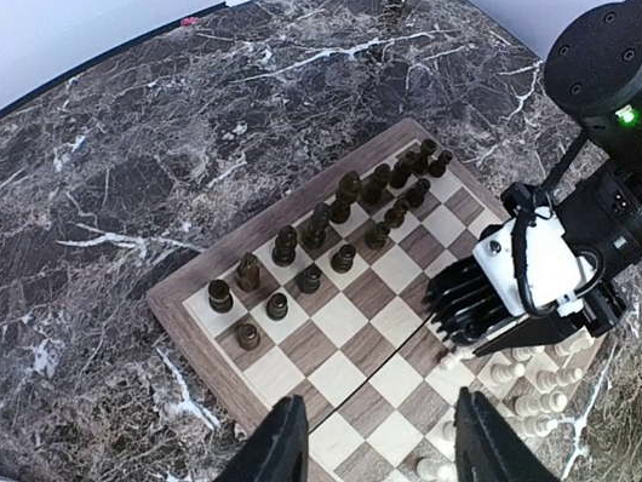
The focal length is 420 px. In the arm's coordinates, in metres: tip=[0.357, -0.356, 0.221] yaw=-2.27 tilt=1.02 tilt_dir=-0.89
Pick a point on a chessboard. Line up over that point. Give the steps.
Chessboard: at (354, 345)
Going straight down, the gripper lands at: (294, 423)
Gap right in the picture ≈ 0.036 m
Gap up in the picture ≈ 0.056 m
Picture right, in the arm's axes = (cos(yaw), sin(yaw)) = (cos(-2.27), sin(-2.27)) = (-0.644, -0.765)
Picture up, in the arm's axes = (-sin(yaw), cos(yaw)) = (0.765, -0.644)
Move = gap right × picture right + gap up × picture up = 0.036 × (-0.644, -0.765) + 0.056 × (0.765, -0.644) = (0.020, -0.064) m
Goal = tip + move = (0.357, -0.356) + (0.020, -0.064) = (0.377, -0.420) m
Length of the move = √(0.020² + (-0.064)²) = 0.067 m
Lined up already (within 0.02 m)? 0.067 ≥ 0.02, so no
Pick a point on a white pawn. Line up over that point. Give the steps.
White pawn: at (502, 373)
Going straight down, the gripper lands at: (294, 423)
Gap right in the picture ≈ 0.147 m
Gap up in the picture ≈ 0.035 m
Picture right, in the arm's axes = (cos(yaw), sin(yaw)) = (cos(-2.27), sin(-2.27)) = (-0.644, -0.765)
Picture up, in the arm's axes = (-sin(yaw), cos(yaw)) = (0.765, -0.644)
Move = gap right × picture right + gap up × picture up = 0.147 × (-0.644, -0.765) + 0.035 × (0.765, -0.644) = (-0.068, -0.135) m
Goal = tip + move = (0.357, -0.356) + (-0.068, -0.135) = (0.289, -0.491) m
Length of the move = √((-0.068)² + (-0.135)²) = 0.151 m
Lined up already (within 0.02 m)? 0.151 ≥ 0.02, so no
